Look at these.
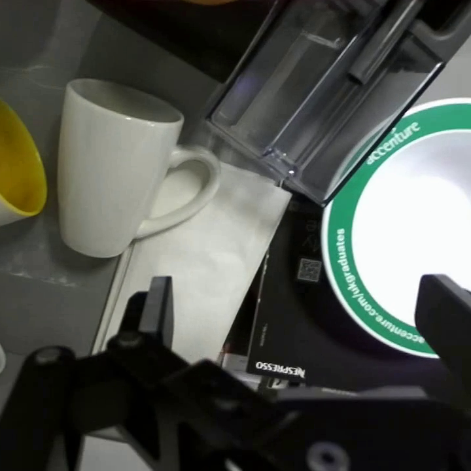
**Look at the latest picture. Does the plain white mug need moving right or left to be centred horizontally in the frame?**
right

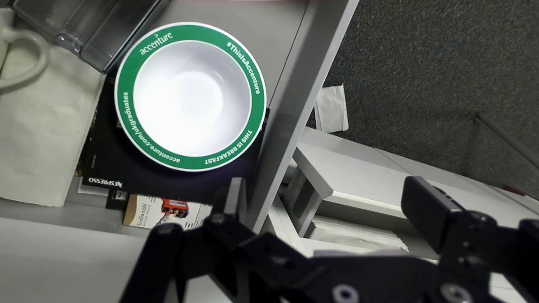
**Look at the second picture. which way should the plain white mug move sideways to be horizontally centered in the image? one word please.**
right

